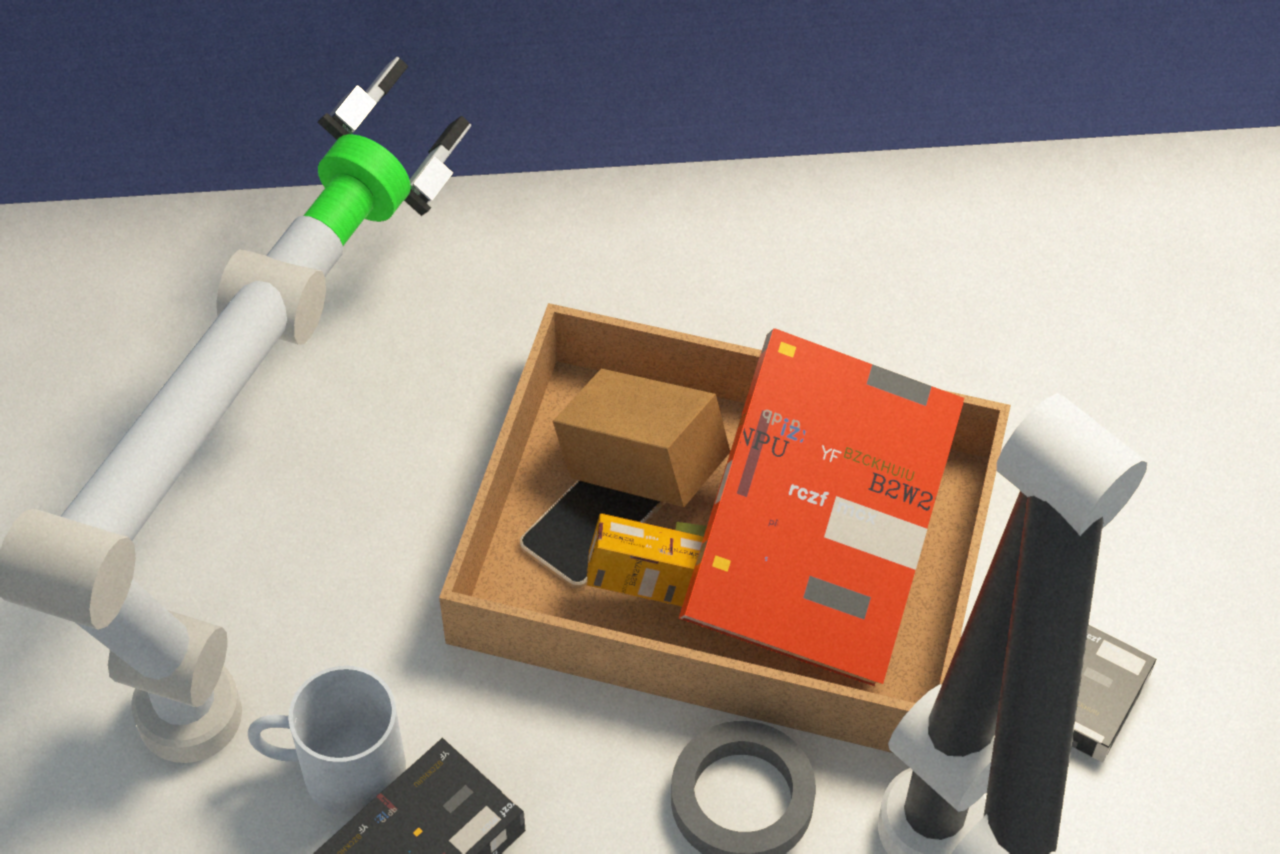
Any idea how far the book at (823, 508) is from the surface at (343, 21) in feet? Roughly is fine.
2 ft

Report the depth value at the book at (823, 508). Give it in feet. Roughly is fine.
6 ft

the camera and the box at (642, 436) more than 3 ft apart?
yes

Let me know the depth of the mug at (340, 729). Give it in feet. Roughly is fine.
6 ft

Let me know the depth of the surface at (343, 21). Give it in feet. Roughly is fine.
6 ft

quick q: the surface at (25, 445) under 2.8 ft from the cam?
no

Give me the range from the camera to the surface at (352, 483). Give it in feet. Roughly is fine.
6 ft

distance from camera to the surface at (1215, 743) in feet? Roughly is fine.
6 ft

